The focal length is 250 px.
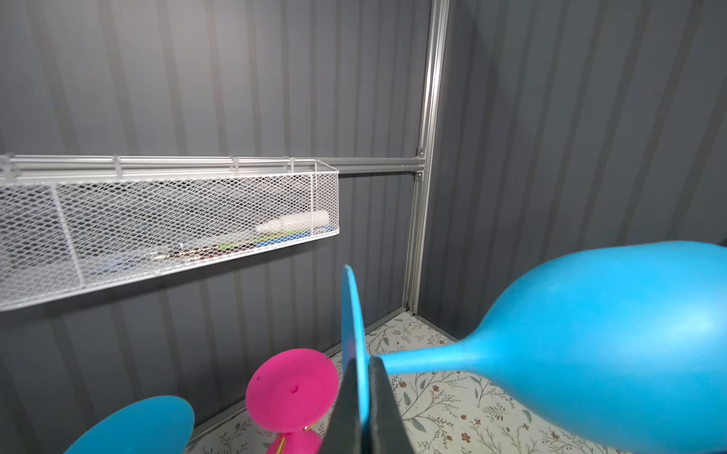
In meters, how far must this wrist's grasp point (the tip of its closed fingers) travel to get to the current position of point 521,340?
0.063

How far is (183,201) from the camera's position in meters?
0.314

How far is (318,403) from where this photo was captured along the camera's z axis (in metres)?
0.206

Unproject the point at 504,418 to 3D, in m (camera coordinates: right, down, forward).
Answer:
(0.287, 0.365, 0.520)

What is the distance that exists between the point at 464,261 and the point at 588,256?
0.653 metres

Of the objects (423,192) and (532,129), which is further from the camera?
(423,192)

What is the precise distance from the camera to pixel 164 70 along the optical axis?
0.351 m

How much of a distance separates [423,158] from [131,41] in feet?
2.075

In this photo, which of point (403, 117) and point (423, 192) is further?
point (423, 192)

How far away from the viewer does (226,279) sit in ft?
1.567

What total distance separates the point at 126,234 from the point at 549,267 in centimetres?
38.5

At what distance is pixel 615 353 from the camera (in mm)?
83

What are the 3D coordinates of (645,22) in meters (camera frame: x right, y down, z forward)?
(0.461, -0.314, 0.416)

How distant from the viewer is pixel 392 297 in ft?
2.803

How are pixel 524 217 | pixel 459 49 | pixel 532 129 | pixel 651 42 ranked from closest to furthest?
pixel 651 42 → pixel 532 129 → pixel 524 217 → pixel 459 49

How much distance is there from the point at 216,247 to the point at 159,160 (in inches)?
5.64

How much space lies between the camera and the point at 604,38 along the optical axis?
0.454 metres

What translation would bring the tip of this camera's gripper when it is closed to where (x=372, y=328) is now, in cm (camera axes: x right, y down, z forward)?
(2.6, 23.8, 68.7)

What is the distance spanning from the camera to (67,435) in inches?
14.87

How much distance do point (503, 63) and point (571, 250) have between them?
415 millimetres

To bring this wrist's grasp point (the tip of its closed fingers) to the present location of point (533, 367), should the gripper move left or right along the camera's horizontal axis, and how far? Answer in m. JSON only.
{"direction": "right", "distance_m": 0.064}

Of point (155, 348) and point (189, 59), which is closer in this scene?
point (189, 59)

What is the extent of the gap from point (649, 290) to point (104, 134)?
0.516m

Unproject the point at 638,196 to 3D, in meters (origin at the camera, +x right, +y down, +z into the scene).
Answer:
(0.490, -0.052, 0.453)

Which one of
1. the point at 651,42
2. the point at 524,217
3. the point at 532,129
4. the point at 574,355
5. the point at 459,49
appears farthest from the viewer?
the point at 459,49

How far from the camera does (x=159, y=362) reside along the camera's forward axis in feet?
1.432

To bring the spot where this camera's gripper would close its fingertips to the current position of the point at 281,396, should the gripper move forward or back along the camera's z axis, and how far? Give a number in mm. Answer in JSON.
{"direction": "forward", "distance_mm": 116}
